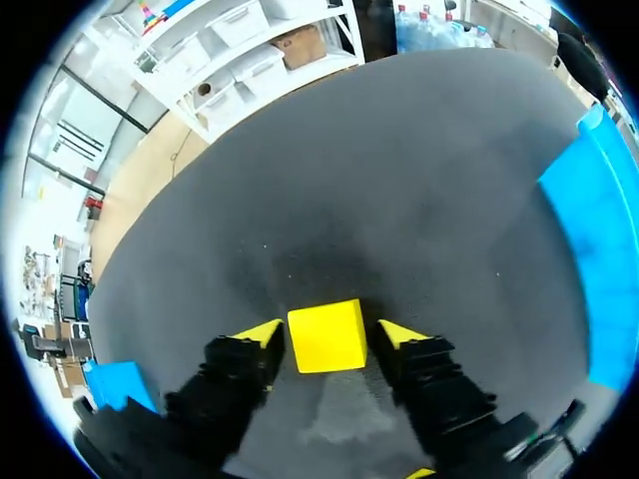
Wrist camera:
Question: Has the yellow cube @ (328, 336) got more than 0.04 m of space between it and the camera? Write 1 for yes and 0 for no.
Answer: 1

Question: What's the range from the camera to the point at (259, 89)?
Answer: 0.922 m

Question: If I'm looking through this camera, how far away is the point at (183, 225)?
Answer: 0.155 m

Question: Where along the depth axis is the point at (344, 357), counting from the camera?
Answer: 0.081 m

